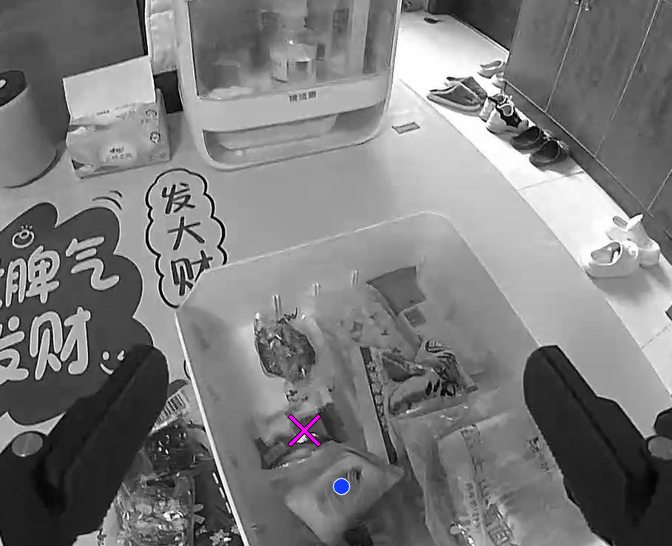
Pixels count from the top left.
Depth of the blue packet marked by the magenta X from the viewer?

13.0 inches

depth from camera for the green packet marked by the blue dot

11.0 inches

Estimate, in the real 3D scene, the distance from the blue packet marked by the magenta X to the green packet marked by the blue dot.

2.4 inches

